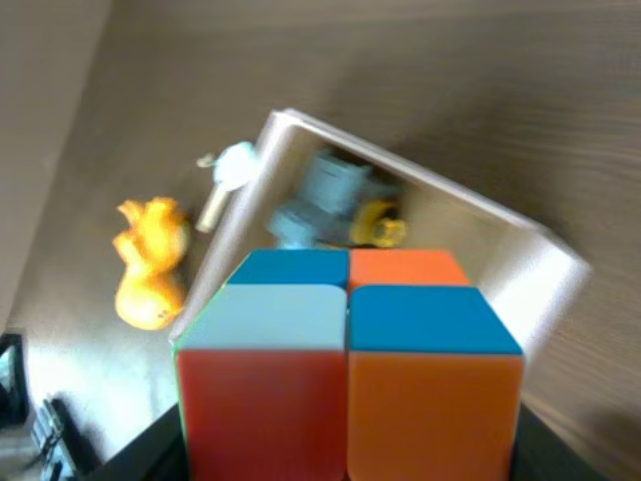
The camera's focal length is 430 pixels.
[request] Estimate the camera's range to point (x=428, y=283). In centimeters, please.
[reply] ~8.5 cm.
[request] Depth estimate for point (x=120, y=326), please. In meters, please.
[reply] ~0.594 m.
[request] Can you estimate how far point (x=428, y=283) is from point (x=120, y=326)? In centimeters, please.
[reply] ~59.6 cm.
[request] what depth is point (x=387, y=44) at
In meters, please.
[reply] ~0.381 m.
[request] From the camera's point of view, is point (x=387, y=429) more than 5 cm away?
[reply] Yes.
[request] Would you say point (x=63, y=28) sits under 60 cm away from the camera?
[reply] No.
